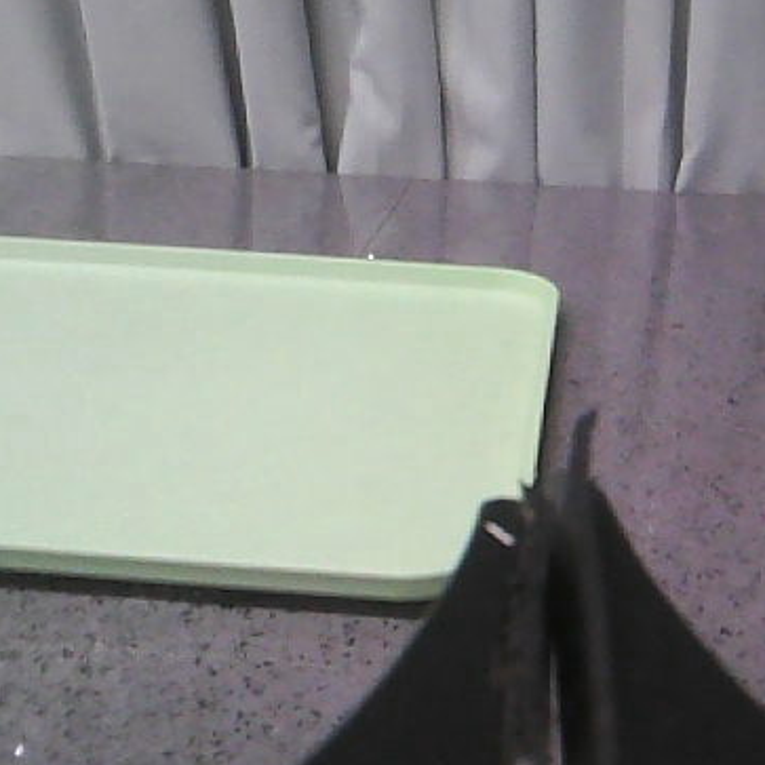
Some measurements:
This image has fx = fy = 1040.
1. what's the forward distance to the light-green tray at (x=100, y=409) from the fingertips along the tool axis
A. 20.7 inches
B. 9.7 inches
B
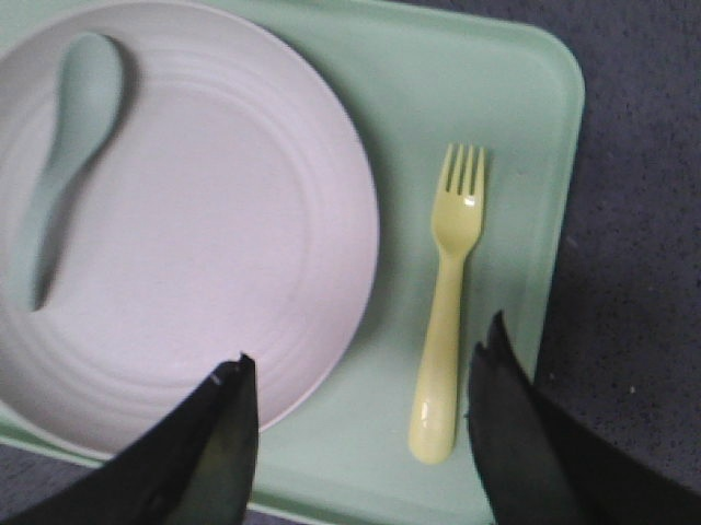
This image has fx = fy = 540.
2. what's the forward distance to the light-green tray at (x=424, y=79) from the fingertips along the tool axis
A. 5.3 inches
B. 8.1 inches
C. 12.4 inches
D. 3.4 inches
B
